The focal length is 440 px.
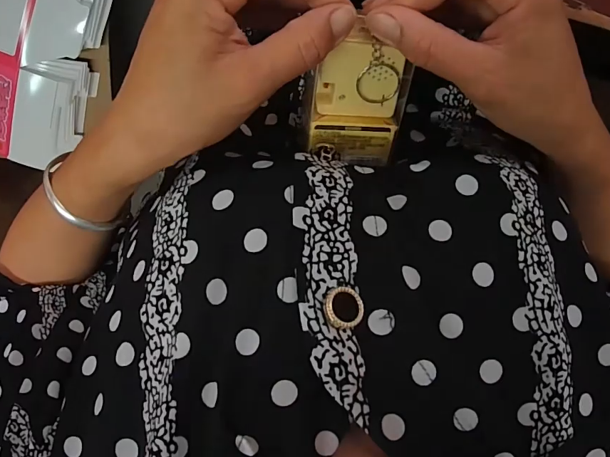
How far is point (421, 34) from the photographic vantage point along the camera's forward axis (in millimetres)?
177

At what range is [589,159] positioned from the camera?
0.661 ft

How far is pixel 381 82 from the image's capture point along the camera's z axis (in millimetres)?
221

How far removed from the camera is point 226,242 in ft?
0.629

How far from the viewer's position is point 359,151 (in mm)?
247

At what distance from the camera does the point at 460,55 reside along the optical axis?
0.174 meters

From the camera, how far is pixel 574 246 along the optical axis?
0.190 metres

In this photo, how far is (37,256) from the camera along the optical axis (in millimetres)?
274
